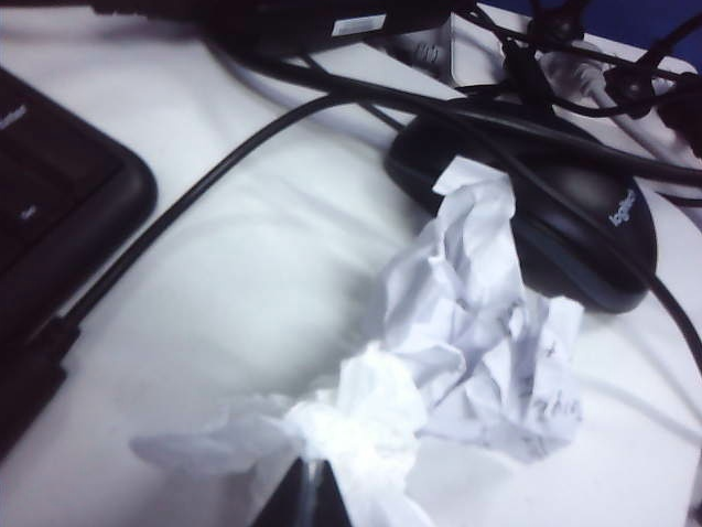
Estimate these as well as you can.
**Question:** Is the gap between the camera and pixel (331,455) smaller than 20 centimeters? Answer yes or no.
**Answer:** Yes

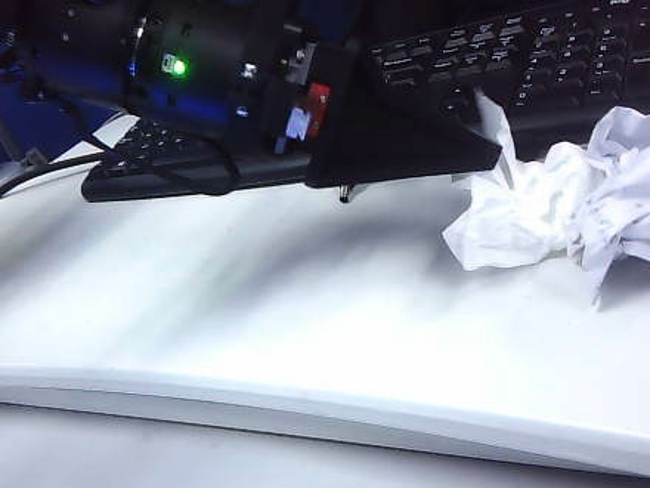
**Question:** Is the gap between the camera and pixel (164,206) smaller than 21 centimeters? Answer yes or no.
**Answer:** No

